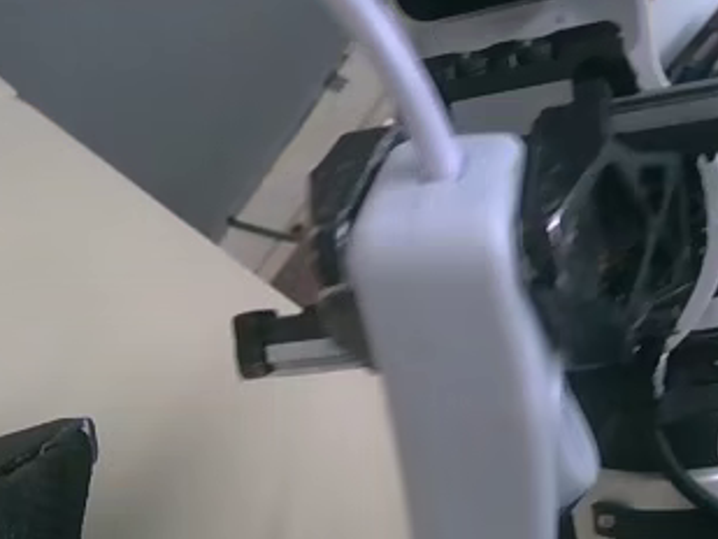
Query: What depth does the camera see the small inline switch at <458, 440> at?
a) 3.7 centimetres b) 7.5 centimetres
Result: b
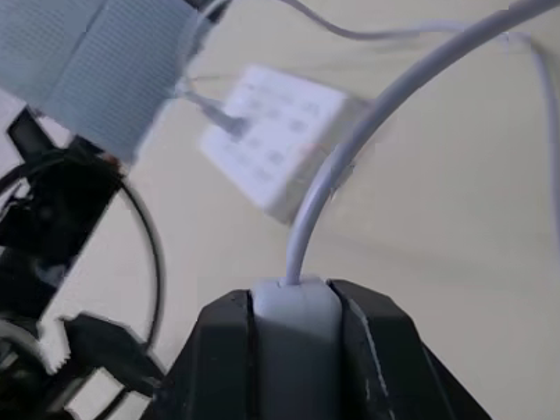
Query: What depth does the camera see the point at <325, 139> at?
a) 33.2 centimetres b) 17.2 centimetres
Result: a
